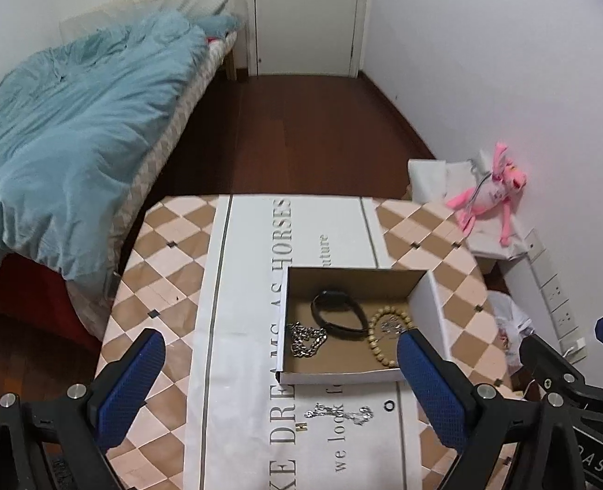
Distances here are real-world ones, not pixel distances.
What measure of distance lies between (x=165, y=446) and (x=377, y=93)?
222.4cm

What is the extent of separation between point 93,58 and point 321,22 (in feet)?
5.454

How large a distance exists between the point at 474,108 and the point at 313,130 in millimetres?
879

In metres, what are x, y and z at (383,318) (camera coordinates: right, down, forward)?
(0.108, 0.096, 0.355)

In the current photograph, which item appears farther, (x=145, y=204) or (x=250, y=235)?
(x=145, y=204)

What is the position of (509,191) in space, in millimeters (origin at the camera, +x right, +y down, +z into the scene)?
(670, -172, 724)

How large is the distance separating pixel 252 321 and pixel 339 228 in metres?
0.201

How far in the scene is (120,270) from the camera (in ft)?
1.667

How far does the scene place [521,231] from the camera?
74.0cm

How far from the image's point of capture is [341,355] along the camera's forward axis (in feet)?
1.056

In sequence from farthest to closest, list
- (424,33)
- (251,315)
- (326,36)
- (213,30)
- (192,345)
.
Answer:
(326,36) → (213,30) → (424,33) → (251,315) → (192,345)

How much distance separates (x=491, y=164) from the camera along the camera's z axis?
841 mm

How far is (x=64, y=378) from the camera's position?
1.945 ft

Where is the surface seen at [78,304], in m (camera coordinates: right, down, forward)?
(-0.384, 0.104, 0.375)

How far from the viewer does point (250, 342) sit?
0.327 m

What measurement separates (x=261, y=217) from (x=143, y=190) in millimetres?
292

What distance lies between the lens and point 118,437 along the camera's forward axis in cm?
5.8

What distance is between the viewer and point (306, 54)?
6.446ft

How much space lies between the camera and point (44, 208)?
0.282 meters

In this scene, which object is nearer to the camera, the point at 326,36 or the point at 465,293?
the point at 465,293

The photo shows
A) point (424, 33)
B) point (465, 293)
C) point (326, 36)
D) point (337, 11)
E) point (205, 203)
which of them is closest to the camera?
point (465, 293)

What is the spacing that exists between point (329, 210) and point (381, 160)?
3.371 ft

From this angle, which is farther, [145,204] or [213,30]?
[213,30]
